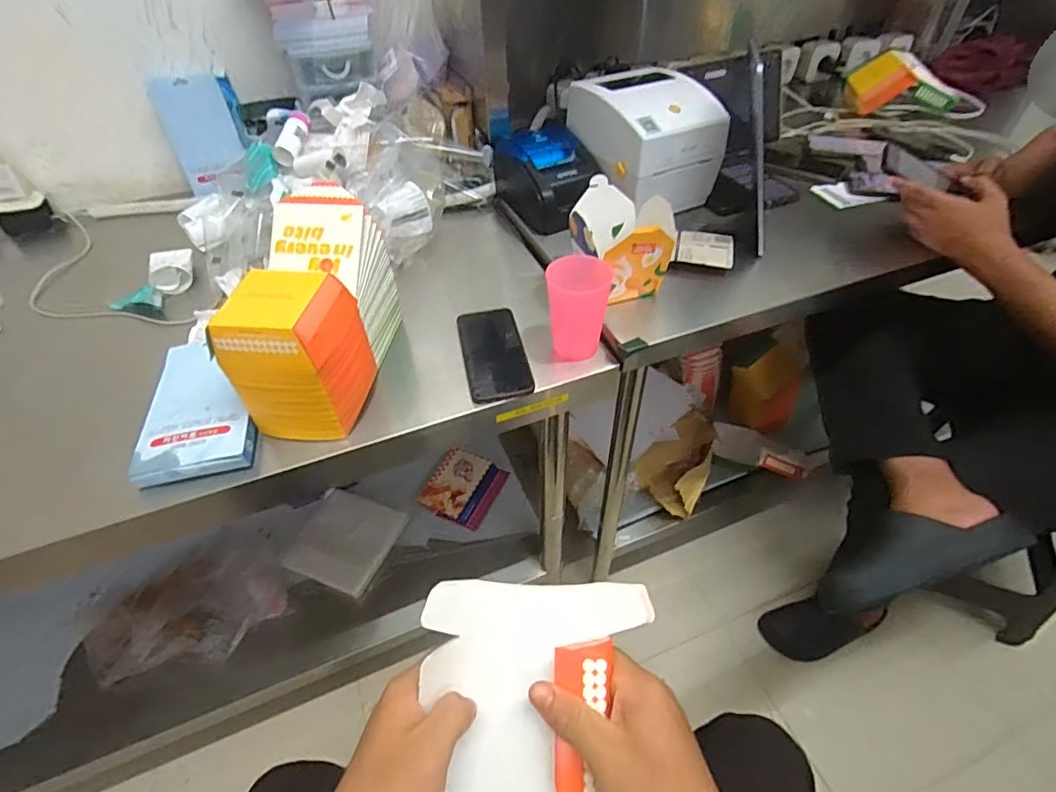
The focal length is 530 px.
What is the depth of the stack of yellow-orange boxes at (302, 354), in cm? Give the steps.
Opposite edges: (292, 271), (292, 441)
Real size ≈ 18.7 cm
Size in pixels = 441 − 271 = 170 px
Distance = focal length × real size / size in pixels = 530 × 18.7 / 170 = 58.3 cm
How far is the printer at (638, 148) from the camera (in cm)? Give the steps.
Opposite edges: (566, 125), (730, 125)
Real size ≈ 27.1 cm
Size in pixels = 730 − 566 = 164 px
Distance = focal length × real size / size in pixels = 530 × 27.1 / 164 = 87.6 cm
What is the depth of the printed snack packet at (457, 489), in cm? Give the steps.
Opposite edges: (480, 455), (441, 519)
Real size ≈ 17.6 cm
Size in pixels = √((480 − 441)² + (519 − 455)²) = 75 px
Distance = focal length × real size / size in pixels = 530 × 17.6 / 75 = 124.4 cm
